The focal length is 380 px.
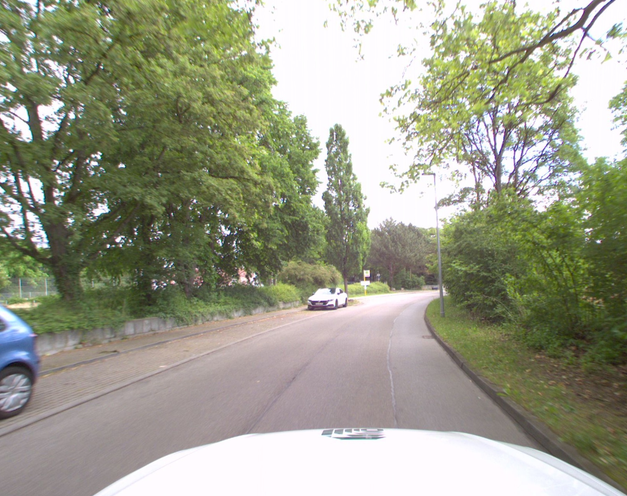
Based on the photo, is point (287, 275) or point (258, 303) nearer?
point (258, 303)

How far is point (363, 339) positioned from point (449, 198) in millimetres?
9073

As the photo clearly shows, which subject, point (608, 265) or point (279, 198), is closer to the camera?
point (608, 265)

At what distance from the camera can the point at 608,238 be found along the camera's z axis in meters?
5.62

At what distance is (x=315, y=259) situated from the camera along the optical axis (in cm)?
4388

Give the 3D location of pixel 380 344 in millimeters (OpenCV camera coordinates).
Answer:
(1770, 2474, 9490)

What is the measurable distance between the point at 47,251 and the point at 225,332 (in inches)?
228

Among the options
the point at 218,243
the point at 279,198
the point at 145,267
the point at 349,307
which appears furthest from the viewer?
the point at 349,307

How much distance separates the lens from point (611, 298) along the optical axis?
6.45 metres

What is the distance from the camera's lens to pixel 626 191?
5.07 metres

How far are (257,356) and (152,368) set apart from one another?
2.06 m

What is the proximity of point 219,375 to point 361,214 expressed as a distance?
25.3 m

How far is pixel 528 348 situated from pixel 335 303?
1695 cm

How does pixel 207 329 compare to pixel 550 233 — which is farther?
pixel 207 329

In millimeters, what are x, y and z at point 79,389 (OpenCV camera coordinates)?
(-3435, 2079, 5775)

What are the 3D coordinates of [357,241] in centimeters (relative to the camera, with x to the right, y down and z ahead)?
(380, -50, 3140)

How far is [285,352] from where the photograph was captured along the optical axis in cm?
856

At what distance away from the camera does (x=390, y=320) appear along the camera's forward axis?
1613 cm

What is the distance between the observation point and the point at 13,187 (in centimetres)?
965

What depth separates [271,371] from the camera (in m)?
6.73

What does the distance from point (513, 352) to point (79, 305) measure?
1097 cm

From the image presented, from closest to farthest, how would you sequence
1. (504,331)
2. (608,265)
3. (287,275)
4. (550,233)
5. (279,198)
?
(608,265) < (550,233) < (504,331) < (279,198) < (287,275)

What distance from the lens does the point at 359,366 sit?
6862 millimetres
